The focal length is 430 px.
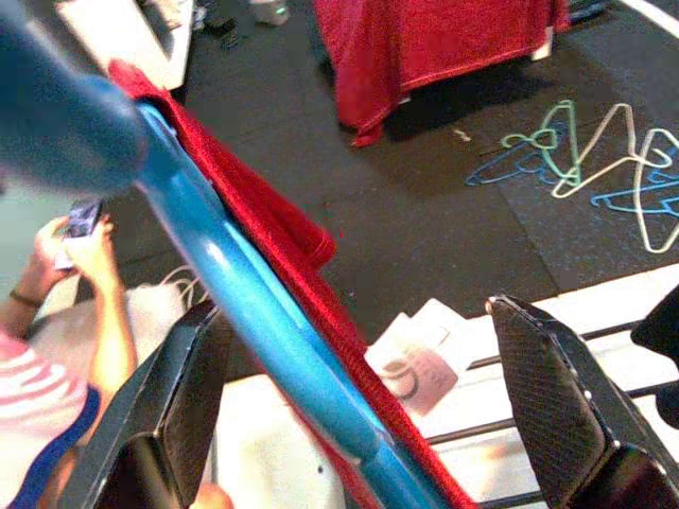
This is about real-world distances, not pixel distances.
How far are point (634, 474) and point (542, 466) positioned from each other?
0.02 metres

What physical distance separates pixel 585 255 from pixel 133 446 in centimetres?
106.8

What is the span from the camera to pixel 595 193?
3.432ft

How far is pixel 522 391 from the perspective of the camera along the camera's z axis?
0.09m

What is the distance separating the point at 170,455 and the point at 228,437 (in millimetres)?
963

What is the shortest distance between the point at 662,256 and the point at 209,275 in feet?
3.60

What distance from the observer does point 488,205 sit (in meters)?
1.11

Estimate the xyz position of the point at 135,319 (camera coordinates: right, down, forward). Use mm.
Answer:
(-369, 117, 764)

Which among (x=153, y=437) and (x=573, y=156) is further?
(x=573, y=156)

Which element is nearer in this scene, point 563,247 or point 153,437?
point 153,437

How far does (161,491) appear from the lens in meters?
0.07

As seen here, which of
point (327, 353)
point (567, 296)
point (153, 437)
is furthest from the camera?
point (567, 296)

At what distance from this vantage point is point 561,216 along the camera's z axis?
1.03m

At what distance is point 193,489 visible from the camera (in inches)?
2.97

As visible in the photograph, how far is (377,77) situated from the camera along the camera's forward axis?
1.21 meters

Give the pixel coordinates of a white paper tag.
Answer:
[419, 356]

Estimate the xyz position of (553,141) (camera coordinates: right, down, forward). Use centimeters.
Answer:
(56.4, -30.4, 117.0)

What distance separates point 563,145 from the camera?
115.1 cm
